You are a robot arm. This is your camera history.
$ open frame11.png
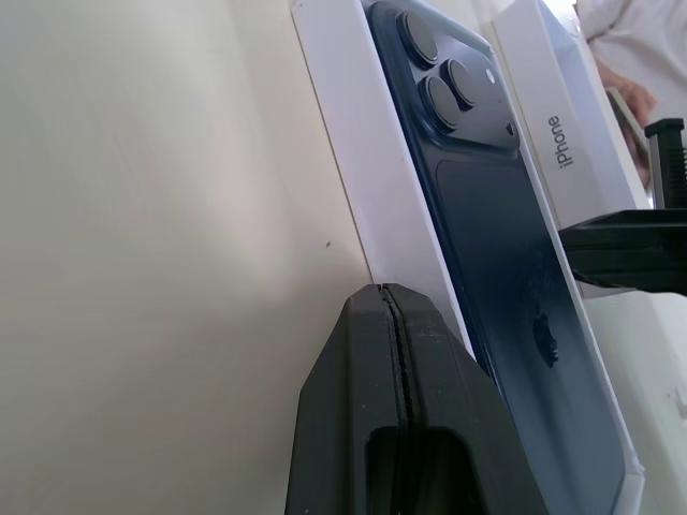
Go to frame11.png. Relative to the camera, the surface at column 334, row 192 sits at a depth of eleven centimetres.
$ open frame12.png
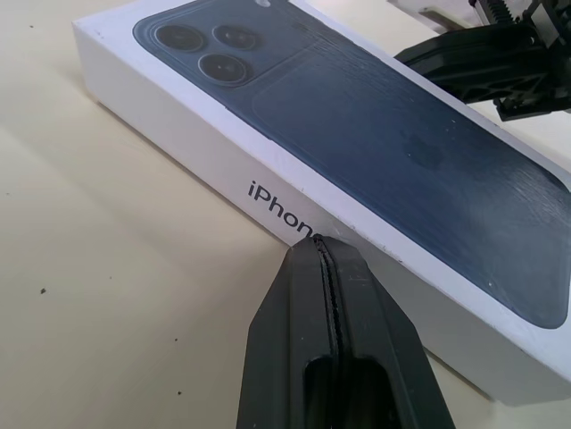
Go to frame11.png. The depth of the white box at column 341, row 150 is eleven centimetres.
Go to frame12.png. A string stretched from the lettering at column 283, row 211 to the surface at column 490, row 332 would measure six centimetres.
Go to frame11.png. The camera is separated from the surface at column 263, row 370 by eight centimetres.
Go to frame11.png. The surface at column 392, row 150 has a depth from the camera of ten centimetres.
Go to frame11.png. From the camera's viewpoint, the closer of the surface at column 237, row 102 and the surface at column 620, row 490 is the surface at column 237, row 102.
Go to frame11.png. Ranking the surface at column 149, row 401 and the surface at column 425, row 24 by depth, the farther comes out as the surface at column 425, row 24.
